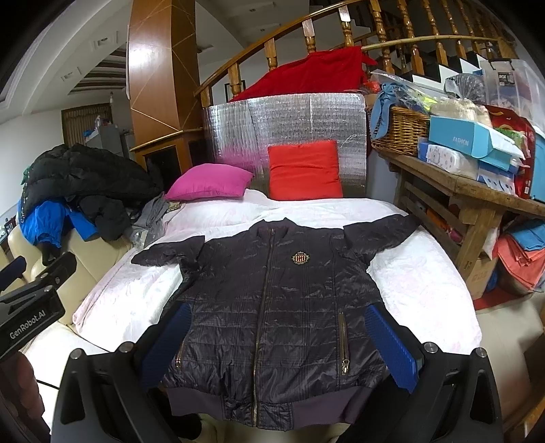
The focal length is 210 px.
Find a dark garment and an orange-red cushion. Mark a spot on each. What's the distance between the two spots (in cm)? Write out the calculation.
Dark garment: at (277, 295), depth ≈ 46.8 cm
Orange-red cushion: at (305, 169), depth ≈ 109.5 cm
Gap in the image plane ≈ 53.5 cm
Depth gap = 109.5 − 46.8 = 62.7 cm
Straight-line distance = √(gap in the image plane² + depth gap²) = √(53.5² + 62.7²) = 82.4 cm
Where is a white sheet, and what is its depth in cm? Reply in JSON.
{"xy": [424, 292], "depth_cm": 42.2}
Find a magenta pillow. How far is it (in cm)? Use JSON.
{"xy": [207, 180], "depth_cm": 89.5}
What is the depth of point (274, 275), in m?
0.530
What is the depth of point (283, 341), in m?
0.372
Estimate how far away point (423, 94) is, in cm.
56.1
